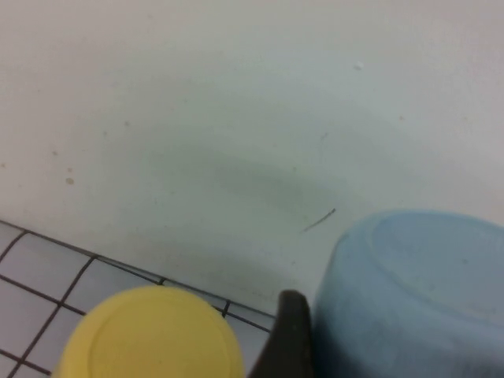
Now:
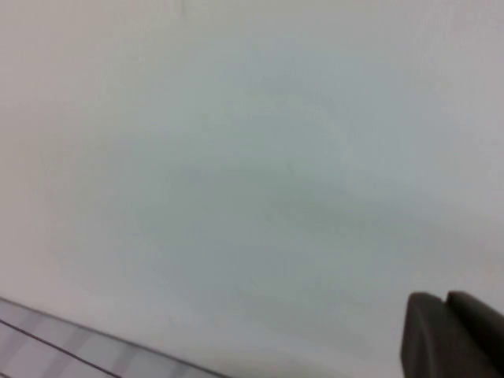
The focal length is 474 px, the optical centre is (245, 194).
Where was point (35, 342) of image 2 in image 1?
out of view
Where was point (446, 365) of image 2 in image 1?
on the gripper
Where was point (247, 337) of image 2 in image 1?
[105, 208]
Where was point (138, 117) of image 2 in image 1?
out of view
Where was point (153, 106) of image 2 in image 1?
out of view
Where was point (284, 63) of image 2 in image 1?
out of view
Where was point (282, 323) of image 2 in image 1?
[152, 189]
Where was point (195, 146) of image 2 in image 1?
out of view
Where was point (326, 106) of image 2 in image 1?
out of view
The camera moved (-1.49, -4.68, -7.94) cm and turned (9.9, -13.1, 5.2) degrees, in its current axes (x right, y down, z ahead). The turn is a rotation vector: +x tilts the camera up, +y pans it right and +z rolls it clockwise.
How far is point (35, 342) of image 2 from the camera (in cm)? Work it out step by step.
Same point in image 1: out of view, so can't triangulate
Estimated depth ≈ 39.7 cm
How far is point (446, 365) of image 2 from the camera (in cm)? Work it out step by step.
Same point in image 1: it moves with the camera, so can't triangulate
Estimated depth ≈ 8.2 cm
